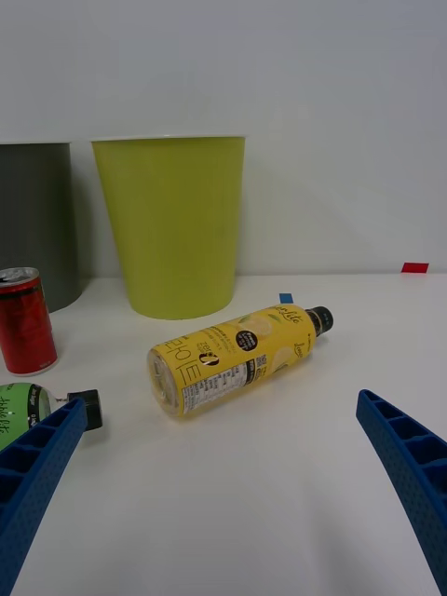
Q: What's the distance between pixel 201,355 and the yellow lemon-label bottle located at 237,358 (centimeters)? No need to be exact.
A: 3
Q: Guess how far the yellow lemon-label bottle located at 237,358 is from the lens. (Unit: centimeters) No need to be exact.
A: 32
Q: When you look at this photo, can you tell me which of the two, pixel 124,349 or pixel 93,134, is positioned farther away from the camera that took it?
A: pixel 93,134
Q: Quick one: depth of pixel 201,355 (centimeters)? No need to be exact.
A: 31
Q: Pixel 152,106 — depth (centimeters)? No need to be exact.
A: 54
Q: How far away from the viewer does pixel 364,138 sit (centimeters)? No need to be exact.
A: 56
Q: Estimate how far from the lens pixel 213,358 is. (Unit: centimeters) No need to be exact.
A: 31
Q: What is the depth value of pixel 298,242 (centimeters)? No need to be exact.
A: 63
